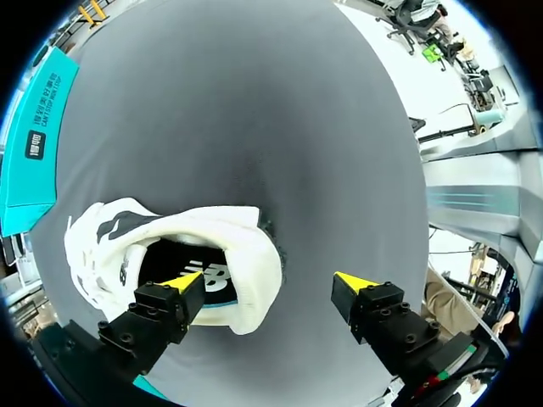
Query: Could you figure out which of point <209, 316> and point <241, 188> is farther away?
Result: point <241, 188>
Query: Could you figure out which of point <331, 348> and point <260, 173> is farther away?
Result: point <331, 348>
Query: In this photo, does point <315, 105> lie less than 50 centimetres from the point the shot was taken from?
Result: yes
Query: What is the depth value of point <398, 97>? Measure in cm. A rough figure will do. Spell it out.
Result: twenty-one centimetres
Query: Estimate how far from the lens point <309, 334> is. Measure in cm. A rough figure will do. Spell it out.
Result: twenty-one centimetres
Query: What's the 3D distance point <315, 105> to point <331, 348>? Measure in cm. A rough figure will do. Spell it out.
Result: thirty-seven centimetres
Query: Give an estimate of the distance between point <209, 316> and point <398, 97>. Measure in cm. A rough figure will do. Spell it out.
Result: forty centimetres
